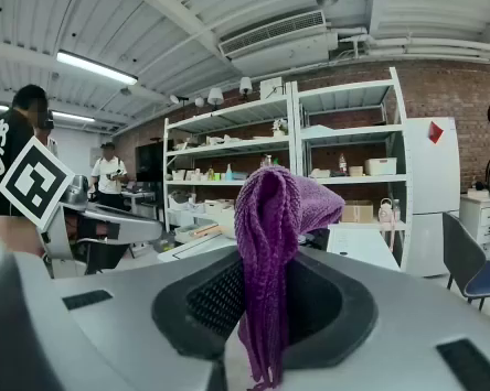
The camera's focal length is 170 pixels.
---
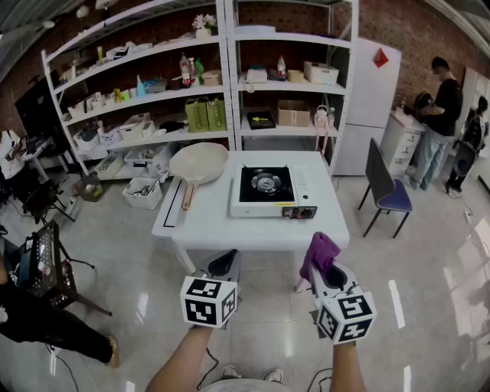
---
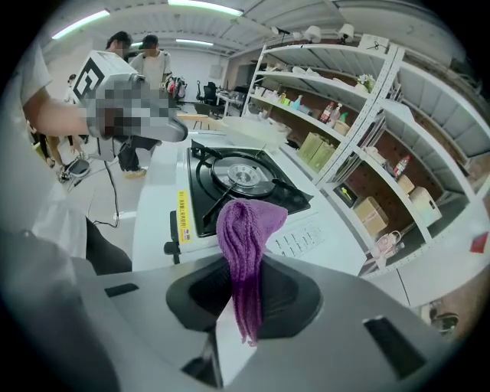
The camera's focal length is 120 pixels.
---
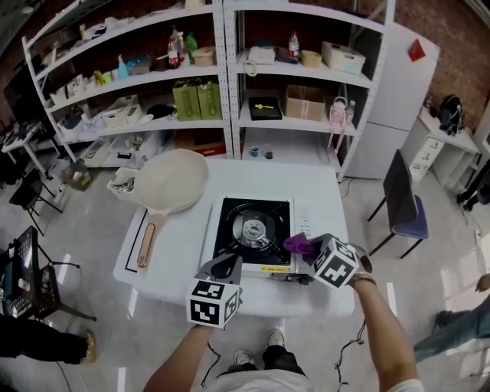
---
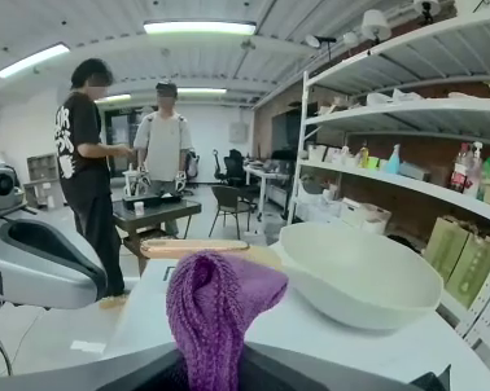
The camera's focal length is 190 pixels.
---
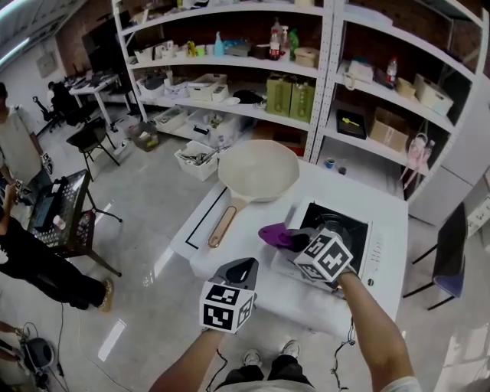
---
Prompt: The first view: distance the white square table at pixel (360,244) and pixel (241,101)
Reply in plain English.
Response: Pixel (241,101) lies at a distance from the white square table at pixel (360,244) of about 2.51 meters.

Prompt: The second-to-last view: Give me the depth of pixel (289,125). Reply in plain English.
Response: By my estimate, pixel (289,125) is 2.88 meters from the camera.

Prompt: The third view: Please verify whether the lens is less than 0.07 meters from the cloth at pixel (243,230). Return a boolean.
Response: false

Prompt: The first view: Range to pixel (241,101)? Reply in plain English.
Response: The estimated depth of pixel (241,101) from the camera is 2.38 meters.

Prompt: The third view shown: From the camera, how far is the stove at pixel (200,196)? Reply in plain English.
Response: From the lens, the stove at pixel (200,196) is about 0.16 meters away.

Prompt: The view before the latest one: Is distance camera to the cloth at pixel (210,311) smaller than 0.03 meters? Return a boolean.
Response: false

